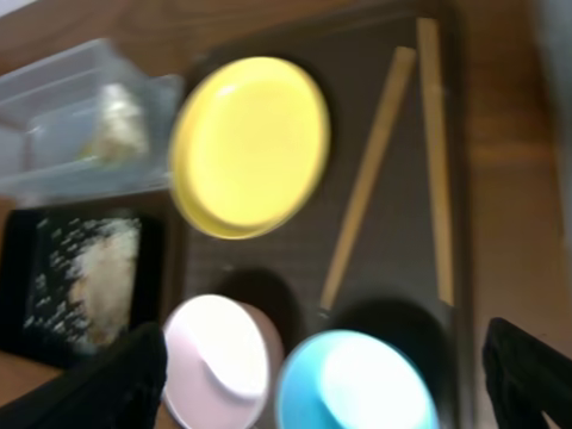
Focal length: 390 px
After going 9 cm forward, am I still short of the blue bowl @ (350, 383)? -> yes
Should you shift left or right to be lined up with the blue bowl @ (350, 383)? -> Right, judging by the image.
